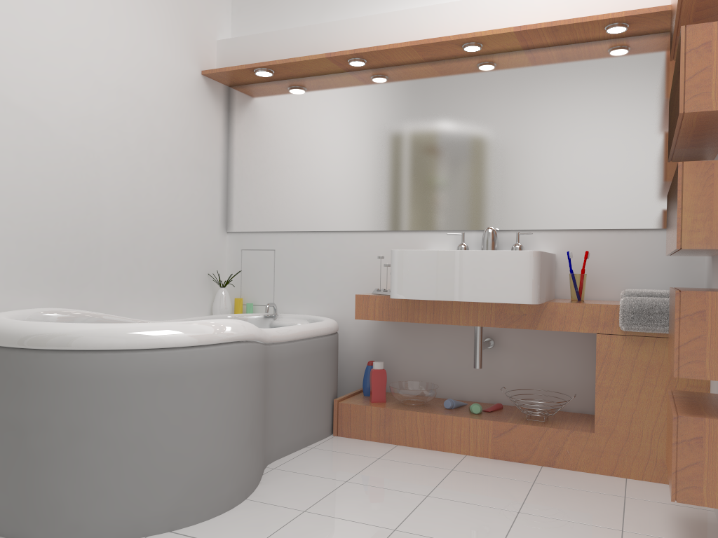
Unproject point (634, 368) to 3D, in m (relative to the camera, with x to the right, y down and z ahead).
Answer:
(1.12, 0.40, 2.53)

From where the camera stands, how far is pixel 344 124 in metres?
3.47

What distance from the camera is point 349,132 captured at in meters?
3.45

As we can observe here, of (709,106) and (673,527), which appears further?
(673,527)

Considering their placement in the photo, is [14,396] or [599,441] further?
[599,441]

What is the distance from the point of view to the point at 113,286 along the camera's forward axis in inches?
118

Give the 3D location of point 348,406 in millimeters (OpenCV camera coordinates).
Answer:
(-50, 678, 3060)

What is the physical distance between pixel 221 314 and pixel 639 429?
2.12m

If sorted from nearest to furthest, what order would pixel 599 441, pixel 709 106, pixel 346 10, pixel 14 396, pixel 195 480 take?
pixel 709 106 → pixel 14 396 → pixel 195 480 → pixel 599 441 → pixel 346 10

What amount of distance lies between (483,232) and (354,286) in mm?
795

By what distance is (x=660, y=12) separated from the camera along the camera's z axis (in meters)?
2.58

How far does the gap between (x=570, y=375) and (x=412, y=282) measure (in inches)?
36.6

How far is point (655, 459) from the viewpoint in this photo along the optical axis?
2495 mm

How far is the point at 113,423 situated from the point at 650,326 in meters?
2.01

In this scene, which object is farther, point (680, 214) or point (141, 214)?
point (141, 214)

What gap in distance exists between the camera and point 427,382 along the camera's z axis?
3.27 metres

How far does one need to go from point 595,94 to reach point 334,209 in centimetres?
146

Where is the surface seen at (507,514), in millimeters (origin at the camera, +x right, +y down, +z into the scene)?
(514, 847, 2143)

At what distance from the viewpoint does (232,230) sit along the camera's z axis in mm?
3776

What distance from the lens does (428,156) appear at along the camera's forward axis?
10.7 feet

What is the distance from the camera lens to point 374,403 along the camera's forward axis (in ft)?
10.1

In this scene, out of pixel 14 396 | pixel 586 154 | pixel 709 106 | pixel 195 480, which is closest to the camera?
pixel 709 106

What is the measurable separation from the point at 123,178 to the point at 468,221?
68.0 inches
